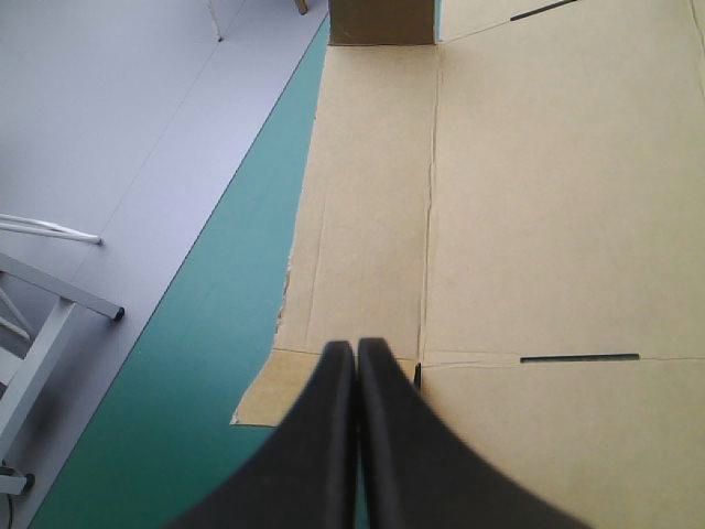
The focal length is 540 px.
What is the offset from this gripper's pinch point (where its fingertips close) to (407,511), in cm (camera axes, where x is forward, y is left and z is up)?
(-6.0, -0.5, 0.1)

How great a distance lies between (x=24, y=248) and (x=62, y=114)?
0.849 m

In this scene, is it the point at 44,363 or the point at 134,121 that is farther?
the point at 134,121

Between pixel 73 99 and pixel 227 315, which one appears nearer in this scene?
pixel 227 315

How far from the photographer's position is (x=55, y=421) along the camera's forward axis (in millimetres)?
1750

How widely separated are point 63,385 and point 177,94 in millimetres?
1279

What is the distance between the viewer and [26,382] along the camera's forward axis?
5.260 ft

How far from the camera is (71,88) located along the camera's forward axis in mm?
2971

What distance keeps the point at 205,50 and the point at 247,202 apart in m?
2.202

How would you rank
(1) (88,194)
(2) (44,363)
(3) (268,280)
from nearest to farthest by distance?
(3) (268,280) → (2) (44,363) → (1) (88,194)

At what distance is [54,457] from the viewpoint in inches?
65.83

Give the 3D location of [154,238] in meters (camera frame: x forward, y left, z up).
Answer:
(1.981, 0.700, -0.004)

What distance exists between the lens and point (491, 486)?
0.216ft

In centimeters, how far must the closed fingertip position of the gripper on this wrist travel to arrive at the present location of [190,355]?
35.8

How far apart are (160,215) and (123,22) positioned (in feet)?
5.296

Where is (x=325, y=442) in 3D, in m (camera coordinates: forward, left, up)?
(0.078, 0.003, -0.029)

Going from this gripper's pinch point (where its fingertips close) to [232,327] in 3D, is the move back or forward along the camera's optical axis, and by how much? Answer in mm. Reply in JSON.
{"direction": "forward", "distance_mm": 319}

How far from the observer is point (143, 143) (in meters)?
2.344

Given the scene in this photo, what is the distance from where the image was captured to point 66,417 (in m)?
1.736

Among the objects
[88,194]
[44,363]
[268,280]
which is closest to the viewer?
[268,280]

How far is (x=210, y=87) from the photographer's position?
7.539 ft

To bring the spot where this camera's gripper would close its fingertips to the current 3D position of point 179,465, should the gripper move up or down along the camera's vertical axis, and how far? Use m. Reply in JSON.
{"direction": "down", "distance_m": 0.135}

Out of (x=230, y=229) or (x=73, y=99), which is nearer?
(x=230, y=229)

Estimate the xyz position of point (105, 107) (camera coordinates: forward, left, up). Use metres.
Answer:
(2.680, 1.184, 0.635)

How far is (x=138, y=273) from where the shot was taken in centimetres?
192.8

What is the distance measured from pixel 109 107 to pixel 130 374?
2.500 metres

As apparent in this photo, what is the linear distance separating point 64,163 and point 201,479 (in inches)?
102.01
